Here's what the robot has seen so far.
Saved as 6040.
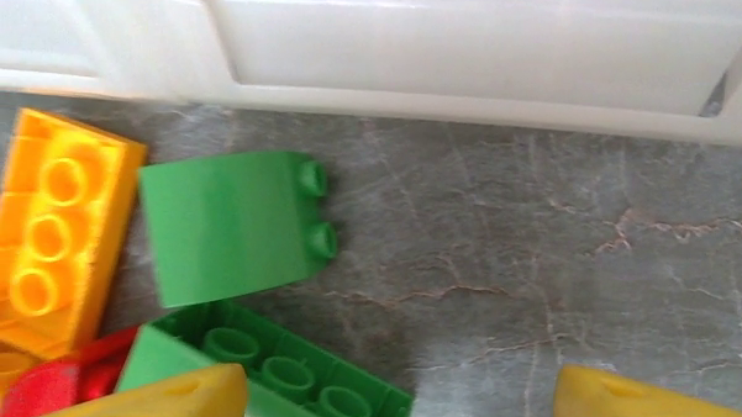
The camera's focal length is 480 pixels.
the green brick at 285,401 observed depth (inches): 4.1
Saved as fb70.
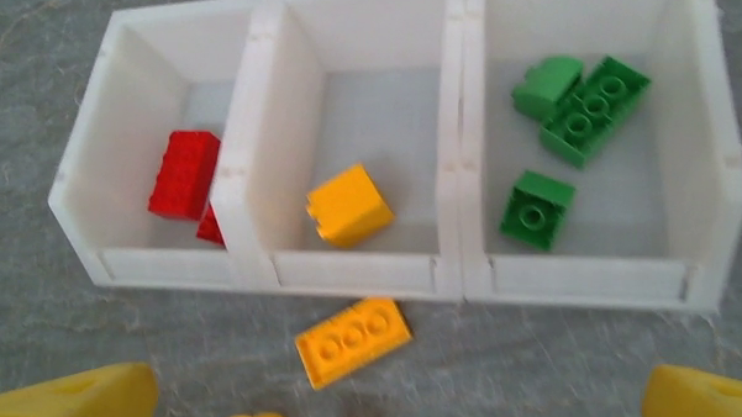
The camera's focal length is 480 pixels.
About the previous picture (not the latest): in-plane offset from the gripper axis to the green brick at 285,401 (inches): left: 1.0 and down: 0.4
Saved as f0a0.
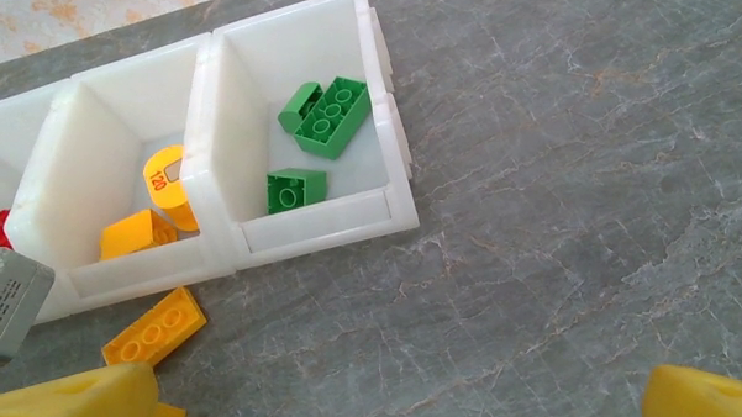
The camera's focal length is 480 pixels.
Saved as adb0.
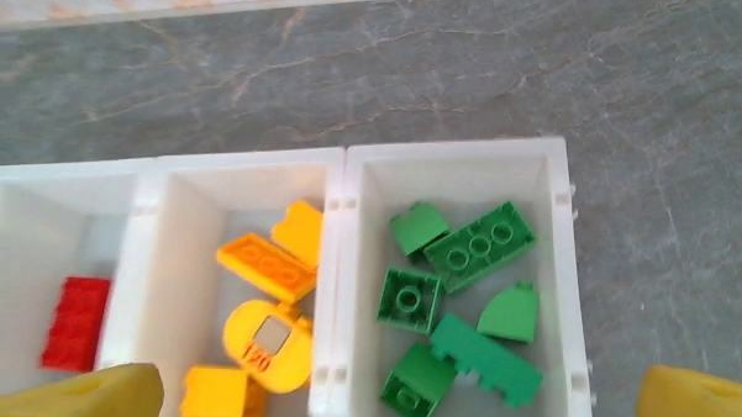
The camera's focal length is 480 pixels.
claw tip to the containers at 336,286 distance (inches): 6.3
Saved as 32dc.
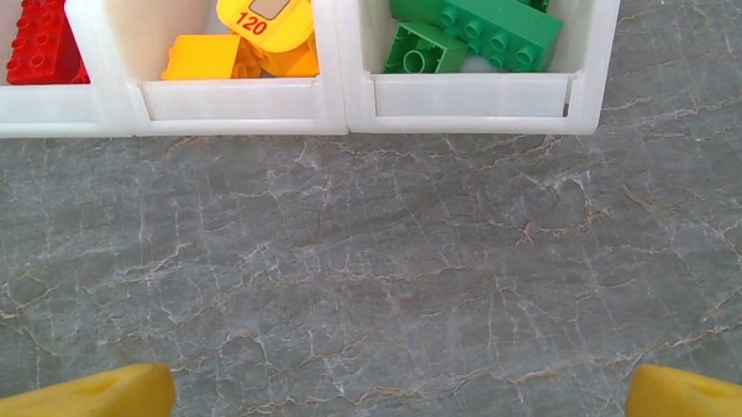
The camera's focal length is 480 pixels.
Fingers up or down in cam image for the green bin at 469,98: up
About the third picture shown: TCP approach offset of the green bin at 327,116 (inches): 11.3
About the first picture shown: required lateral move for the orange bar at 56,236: left
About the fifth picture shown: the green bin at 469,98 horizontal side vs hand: right
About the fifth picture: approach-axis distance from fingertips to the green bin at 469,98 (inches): 6.2
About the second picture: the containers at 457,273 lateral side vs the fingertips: right
